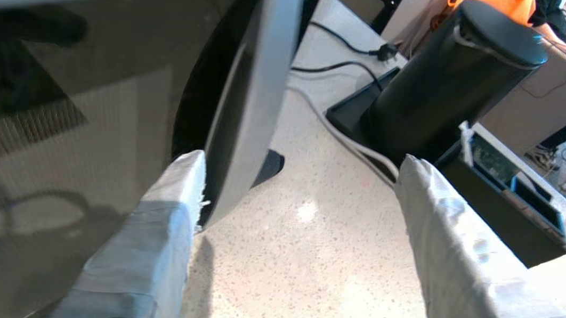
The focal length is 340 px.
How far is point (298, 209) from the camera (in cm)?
42.1
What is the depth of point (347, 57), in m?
0.645
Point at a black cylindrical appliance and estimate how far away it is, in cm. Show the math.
Location: (449, 70)
Opposite edges: (420, 50), (477, 116)
Apparent size = √((477 − 420)² + (116 − 50)²) = 87 px
True size ≈ 10.7 cm
Distance = focal length × true size ÷ apparent size = 340 × 10.7 ÷ 87 = 41.8 cm
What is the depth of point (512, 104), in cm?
156.3
